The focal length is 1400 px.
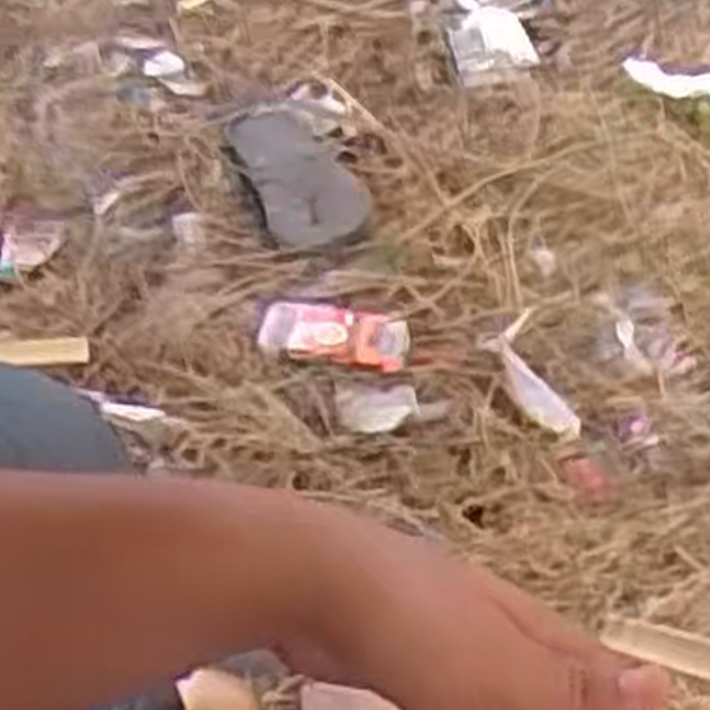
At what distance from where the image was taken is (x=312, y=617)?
465mm

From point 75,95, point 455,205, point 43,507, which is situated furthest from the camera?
point 75,95

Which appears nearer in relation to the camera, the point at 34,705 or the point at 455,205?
the point at 34,705

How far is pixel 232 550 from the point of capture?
45.9 centimetres

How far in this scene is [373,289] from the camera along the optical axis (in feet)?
4.248

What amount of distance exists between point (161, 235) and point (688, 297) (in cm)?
50.8

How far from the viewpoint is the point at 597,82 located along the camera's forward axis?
1.507m

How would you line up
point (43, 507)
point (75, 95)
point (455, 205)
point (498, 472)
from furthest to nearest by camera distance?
point (75, 95)
point (455, 205)
point (498, 472)
point (43, 507)

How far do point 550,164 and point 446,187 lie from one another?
0.379ft

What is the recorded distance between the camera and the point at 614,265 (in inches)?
52.73

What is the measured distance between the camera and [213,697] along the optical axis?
933mm

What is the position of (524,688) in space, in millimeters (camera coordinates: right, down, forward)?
(55, 109, 456)

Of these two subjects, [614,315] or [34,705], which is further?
[614,315]

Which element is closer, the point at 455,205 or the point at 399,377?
the point at 399,377

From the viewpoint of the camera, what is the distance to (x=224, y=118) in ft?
4.851

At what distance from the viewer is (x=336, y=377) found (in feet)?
3.932

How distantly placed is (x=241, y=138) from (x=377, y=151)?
0.144 metres

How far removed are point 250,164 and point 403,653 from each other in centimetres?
101.5

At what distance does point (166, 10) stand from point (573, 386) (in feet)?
2.452

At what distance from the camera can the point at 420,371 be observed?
121.7cm

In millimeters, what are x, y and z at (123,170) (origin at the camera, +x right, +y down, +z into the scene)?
(-238, -190, 1446)

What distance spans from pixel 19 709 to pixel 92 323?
82.9 cm

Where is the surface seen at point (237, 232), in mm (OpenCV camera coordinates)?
(-115, -121, 1374)
